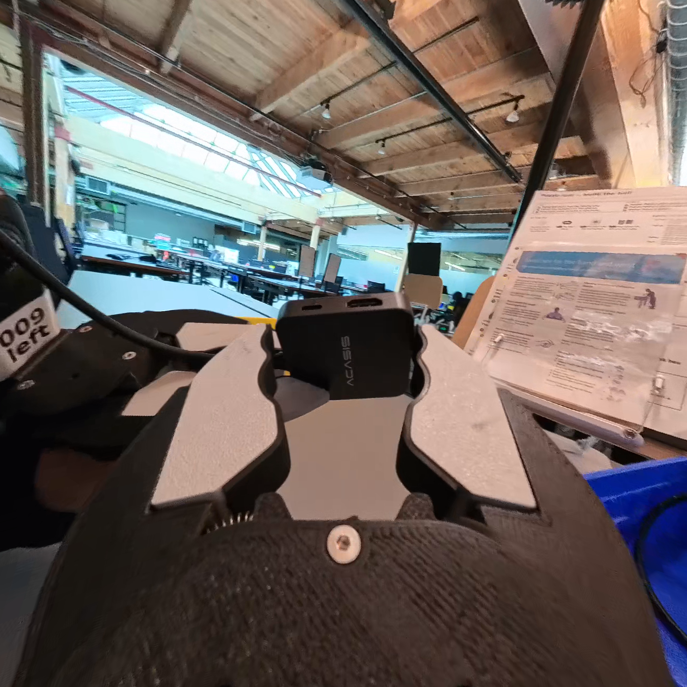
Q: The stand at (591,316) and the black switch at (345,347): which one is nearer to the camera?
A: The black switch
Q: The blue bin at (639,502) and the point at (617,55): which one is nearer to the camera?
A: The blue bin at (639,502)
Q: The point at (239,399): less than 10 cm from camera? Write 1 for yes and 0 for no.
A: 1
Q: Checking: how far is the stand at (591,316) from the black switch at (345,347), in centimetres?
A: 49.7 cm
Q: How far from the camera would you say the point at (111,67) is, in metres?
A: 3.686 m
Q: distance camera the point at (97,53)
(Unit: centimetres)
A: 353.1 cm
